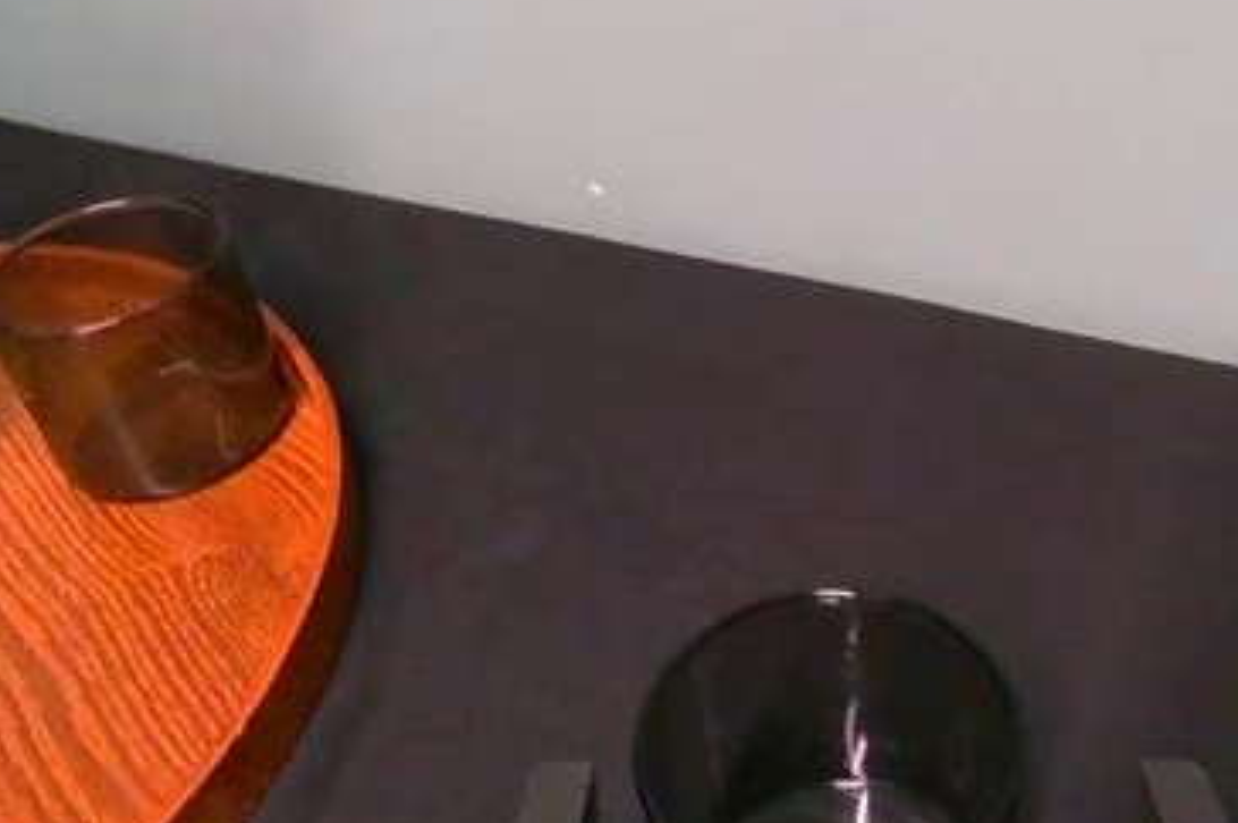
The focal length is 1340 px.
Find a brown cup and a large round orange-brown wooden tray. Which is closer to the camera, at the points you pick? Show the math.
Brown cup: at (168, 396), depth ~ 34.9 cm
Large round orange-brown wooden tray: at (8, 719), depth ~ 30.9 cm
Depths: 30.9 < 34.9
Closer to the camera: large round orange-brown wooden tray
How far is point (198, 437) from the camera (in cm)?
35.9
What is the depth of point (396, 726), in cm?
30.3
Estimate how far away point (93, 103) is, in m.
0.561
